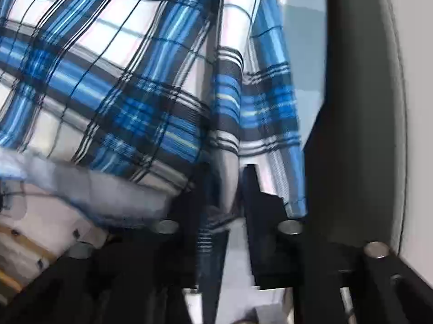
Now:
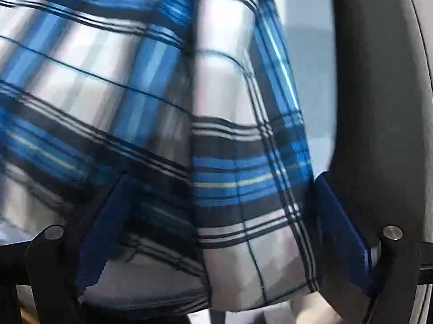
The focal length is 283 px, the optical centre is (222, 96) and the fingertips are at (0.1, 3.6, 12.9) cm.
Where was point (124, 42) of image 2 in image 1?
[153, 7]
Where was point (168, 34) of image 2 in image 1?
[189, 2]
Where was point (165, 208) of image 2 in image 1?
[178, 132]
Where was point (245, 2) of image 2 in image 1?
out of view
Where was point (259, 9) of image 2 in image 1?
out of view
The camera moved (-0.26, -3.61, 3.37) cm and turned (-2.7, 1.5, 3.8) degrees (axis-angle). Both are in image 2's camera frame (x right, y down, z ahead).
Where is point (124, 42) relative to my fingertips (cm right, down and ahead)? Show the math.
Match in image 1: (153, 7)
Lens distortion: too large to triangulate
Depth ≈ 14.1 cm
Right of the camera ≈ -5.2 cm
Down from the camera ≈ -2.9 cm
Offset = (right, down, depth) - fingertips = (-5.2, -2.9, 14.1) - (0.1, 3.6, 12.9) = (-5.3, -6.5, 1.2) cm
Is that point where the fingertips would close? no
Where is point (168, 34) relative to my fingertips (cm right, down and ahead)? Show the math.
Match in image 1: (189, 2)
Lens distortion: small
With the camera's turn undone = (189, 2) rotated by (2.7, -1.5, -3.8) degrees = (174, -11)
Disparity in y = -11 - 34 = -45 px
Pixels from centre = -11 - 96 = -107 px
Depth = (focal length * move down - pixels from centre * move ahead) / disparity = (283 * (-3.61) - (-107) * 3.37) / (-45) = (-1021.63 - (-360.59)) / (-45) = -661.04 / (-45) = 14.7 cm
Right of the camera ≈ -2.9 cm
Down from the camera ≈ -3.3 cm
Offset = (right, down, depth) - fingertips = (-2.9, -3.3, 14.7) - (0.1, 3.6, 12.9) = (-3.0, -6.9, 1.8) cm
Is that point where the fingertips would close? no
